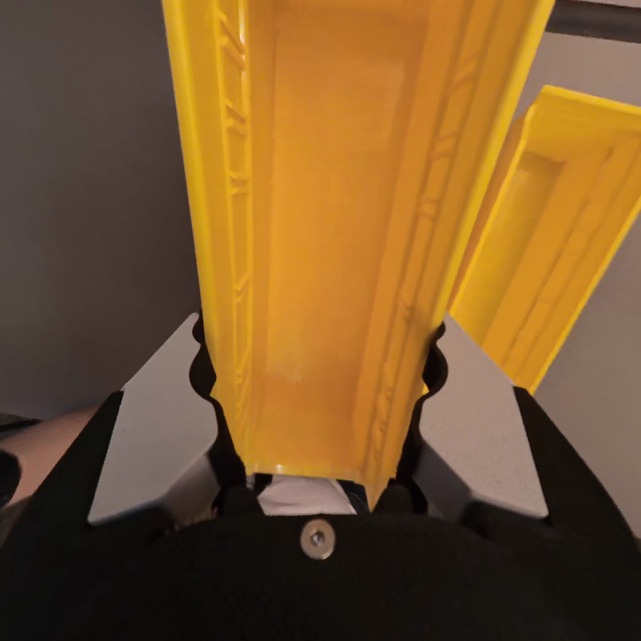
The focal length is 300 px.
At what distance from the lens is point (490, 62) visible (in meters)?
0.098

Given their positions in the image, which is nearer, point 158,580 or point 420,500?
point 158,580

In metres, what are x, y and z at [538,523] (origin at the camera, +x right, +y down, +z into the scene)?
(0.040, 0.038, 0.055)

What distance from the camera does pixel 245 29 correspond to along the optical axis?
122 mm

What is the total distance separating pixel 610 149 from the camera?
264 millimetres

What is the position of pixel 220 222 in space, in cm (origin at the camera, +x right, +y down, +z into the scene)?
(-3.9, -3.8, 12.0)

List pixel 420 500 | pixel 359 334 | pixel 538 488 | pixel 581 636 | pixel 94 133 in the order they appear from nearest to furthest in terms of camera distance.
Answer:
1. pixel 581 636
2. pixel 538 488
3. pixel 420 500
4. pixel 359 334
5. pixel 94 133

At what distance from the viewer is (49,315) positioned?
0.438 meters

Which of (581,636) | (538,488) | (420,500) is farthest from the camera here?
(420,500)

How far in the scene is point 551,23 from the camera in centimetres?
28.3

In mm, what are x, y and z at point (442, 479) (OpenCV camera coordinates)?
(27, 34, 65)

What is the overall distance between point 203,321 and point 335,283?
10.8 cm

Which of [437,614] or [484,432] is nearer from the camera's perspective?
[437,614]

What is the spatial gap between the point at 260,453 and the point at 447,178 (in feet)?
0.669

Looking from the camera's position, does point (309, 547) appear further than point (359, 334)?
No

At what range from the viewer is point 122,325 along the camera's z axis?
43.0cm

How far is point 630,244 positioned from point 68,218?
66.4 centimetres

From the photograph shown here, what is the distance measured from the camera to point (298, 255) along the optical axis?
202 millimetres

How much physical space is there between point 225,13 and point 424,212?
101mm

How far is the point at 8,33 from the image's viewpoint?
332 mm

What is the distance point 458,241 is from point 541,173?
0.997 feet

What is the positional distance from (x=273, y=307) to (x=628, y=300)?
415mm

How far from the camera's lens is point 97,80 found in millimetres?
337
